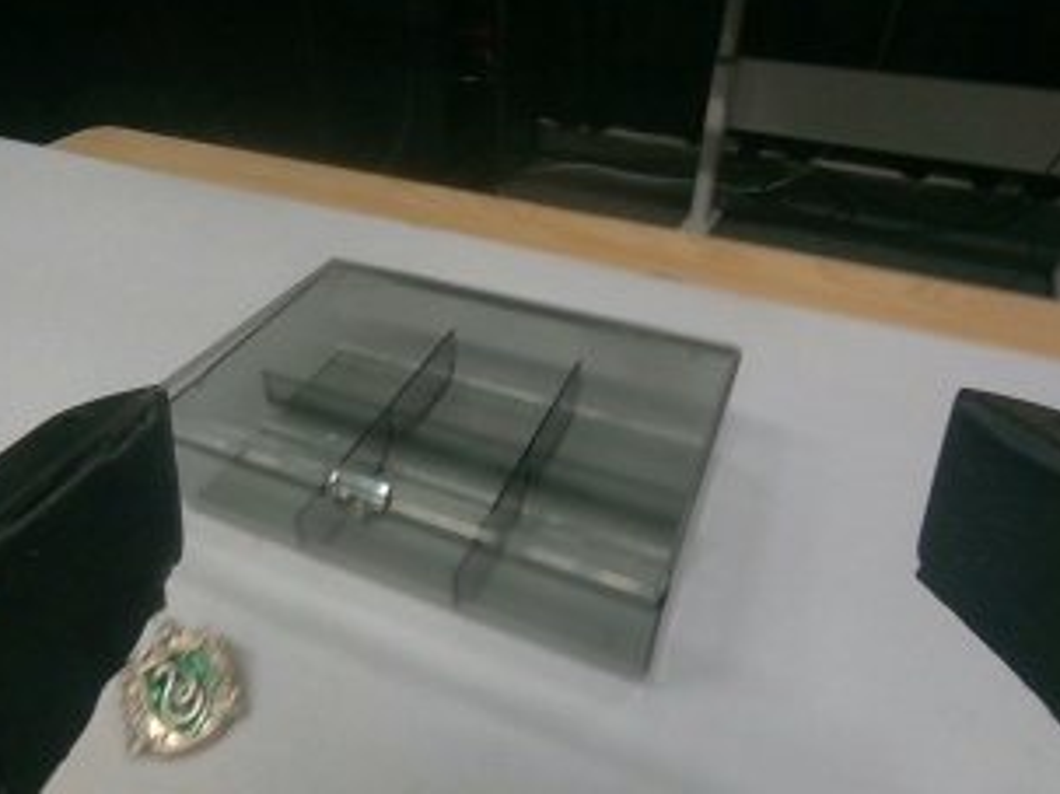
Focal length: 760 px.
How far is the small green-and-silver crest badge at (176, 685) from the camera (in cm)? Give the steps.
Physical size ≈ 3.6 cm
Opposite edges: (119, 697), (235, 674)
Size in pixels = √((235 − 119)² + (697 − 674)²) = 118 px
Distance from the camera = focal length × physical size / size in pixels = 760 × 3.6 / 118 = 23.2 cm
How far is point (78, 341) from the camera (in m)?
0.384
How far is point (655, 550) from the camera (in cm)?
26.9
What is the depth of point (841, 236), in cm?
174.8
